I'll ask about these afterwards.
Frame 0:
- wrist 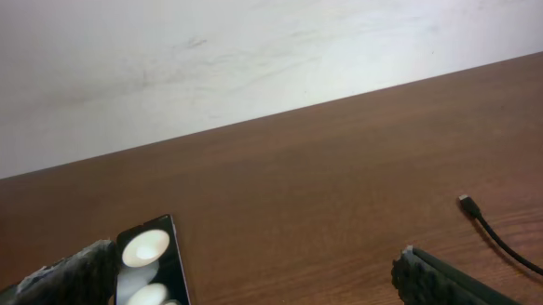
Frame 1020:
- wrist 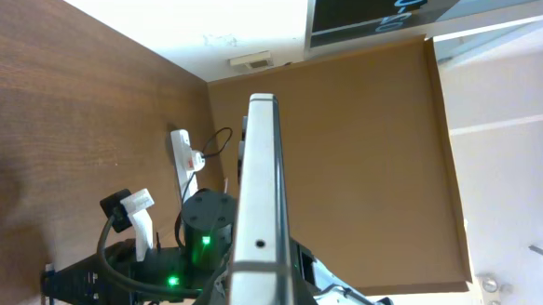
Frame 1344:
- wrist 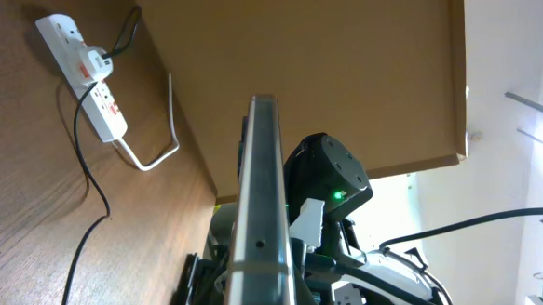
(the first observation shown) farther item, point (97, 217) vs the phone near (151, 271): point (97, 217)
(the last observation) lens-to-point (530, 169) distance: 2904mm
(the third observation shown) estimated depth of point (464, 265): 3454mm
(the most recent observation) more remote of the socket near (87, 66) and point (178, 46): point (178, 46)
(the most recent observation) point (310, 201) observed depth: 190mm
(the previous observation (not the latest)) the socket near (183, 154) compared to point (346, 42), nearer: the socket near (183, 154)
